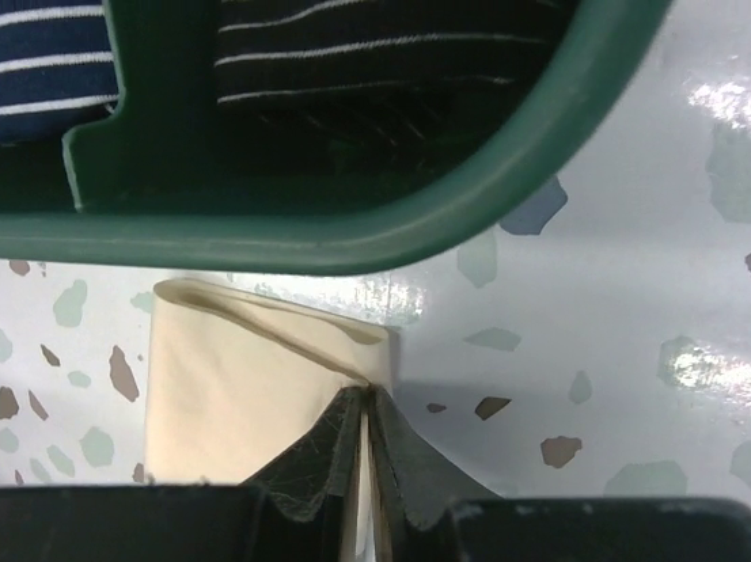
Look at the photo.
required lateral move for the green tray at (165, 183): left
